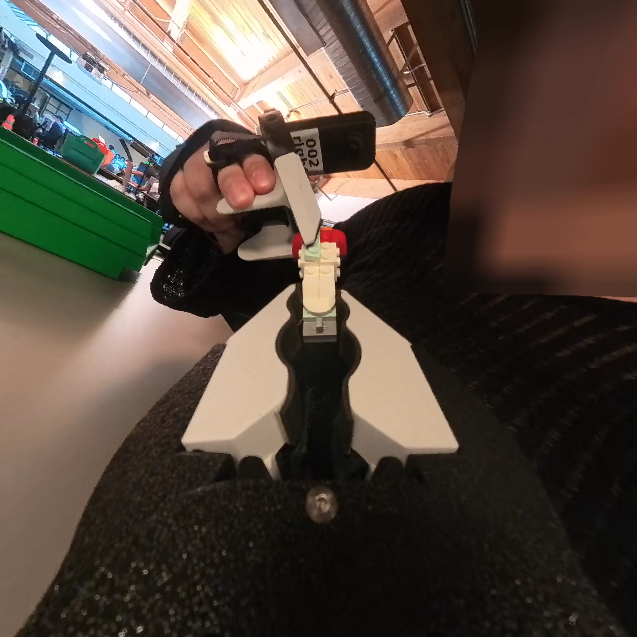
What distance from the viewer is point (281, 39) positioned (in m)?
3.464

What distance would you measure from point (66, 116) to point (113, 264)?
21.828 feet

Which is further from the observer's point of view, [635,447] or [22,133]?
[22,133]

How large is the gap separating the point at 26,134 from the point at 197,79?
2.570 m

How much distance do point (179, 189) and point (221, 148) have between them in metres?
0.056

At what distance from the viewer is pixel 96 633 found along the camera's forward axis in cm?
3.6

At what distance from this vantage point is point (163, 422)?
0.068 metres

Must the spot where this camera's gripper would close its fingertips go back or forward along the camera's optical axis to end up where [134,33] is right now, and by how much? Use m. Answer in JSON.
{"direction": "forward", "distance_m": 3.780}

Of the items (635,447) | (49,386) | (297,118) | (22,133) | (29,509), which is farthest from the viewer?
(297,118)

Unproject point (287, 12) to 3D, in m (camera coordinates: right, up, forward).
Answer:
(-0.246, 2.398, 2.096)

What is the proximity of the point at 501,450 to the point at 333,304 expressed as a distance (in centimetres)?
8.7

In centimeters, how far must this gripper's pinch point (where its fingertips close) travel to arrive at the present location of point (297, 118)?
589.8

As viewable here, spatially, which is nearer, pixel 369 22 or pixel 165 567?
pixel 165 567

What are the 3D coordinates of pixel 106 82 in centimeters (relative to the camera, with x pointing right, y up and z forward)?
(-379.0, 422.4, 478.2)

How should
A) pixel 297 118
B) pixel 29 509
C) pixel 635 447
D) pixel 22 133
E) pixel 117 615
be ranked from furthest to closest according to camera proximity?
pixel 297 118
pixel 22 133
pixel 635 447
pixel 29 509
pixel 117 615

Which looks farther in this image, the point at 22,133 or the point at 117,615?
the point at 22,133

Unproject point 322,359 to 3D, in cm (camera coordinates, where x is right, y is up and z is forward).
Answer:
(0.4, -4.0, 25.7)

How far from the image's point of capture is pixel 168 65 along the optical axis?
4219mm

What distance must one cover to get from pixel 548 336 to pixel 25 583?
29.3cm

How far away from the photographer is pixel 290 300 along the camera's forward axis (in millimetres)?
121

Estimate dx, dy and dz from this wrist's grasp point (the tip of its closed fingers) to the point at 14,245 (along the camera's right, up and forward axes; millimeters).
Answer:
(-366, 73, 169)

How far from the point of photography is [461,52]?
210.0 cm

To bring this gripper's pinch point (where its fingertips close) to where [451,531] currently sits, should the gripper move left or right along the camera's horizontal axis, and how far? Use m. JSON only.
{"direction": "right", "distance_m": 0.023}

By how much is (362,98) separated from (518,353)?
3.077m

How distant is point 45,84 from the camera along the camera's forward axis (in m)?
4.339

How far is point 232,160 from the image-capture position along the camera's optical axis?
0.583 ft

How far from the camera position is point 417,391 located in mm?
77
